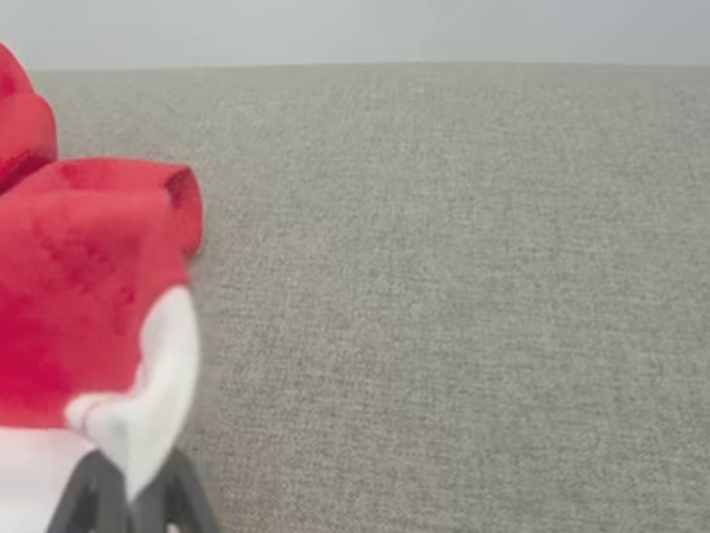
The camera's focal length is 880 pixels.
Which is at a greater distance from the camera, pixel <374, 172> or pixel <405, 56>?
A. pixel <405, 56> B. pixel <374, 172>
A

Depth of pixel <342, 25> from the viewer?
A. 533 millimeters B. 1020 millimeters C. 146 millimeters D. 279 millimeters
A

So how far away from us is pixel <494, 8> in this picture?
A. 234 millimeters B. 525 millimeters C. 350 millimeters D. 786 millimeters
B

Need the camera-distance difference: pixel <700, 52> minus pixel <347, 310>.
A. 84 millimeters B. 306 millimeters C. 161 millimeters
B

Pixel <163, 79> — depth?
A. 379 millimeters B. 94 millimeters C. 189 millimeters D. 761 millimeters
A

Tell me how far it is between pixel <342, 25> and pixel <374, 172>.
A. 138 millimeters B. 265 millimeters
B

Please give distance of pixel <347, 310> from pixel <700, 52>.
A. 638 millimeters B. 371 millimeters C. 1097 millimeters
B

